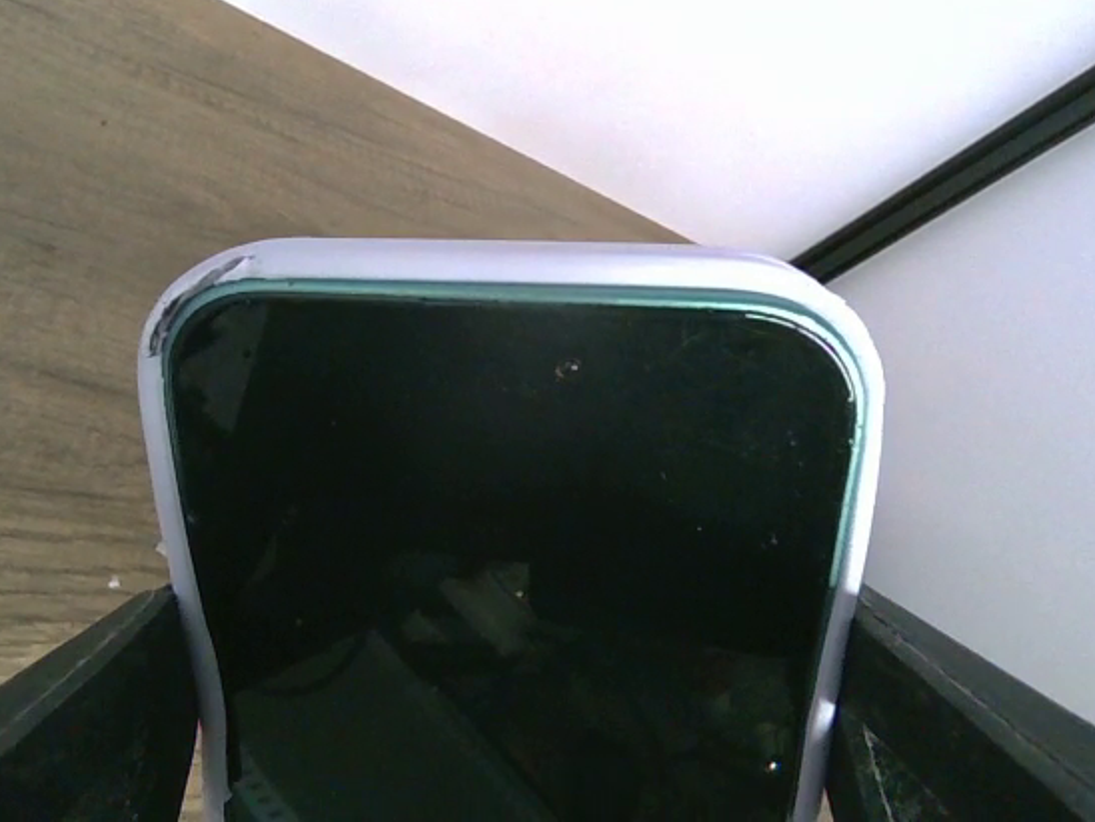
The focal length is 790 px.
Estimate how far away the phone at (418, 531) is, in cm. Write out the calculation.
True size ≈ 7.3 cm
Edge pixels: (162, 531), (868, 531)
Apparent size = 868 - 162 = 706 px
Depth = focal length * true size / apparent size = 790 * 7.3 / 706 = 8.2 cm
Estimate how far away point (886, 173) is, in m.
0.711
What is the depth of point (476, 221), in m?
0.561
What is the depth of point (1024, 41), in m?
0.596
